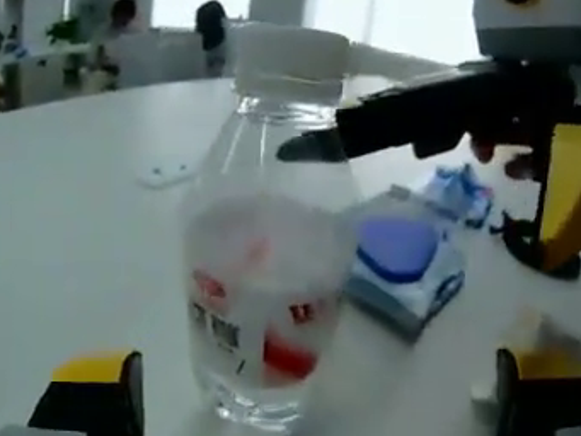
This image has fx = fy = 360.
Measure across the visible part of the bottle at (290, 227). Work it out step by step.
Actual span: about 5.0 cm
Edge pixels: (185, 221), (353, 232)
Apparent span = sqrt((353 - 185)^2 + (232 - 221)^2) = 168 px
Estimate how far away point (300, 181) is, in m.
0.094
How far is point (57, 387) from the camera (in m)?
0.070
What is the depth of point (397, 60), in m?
2.502
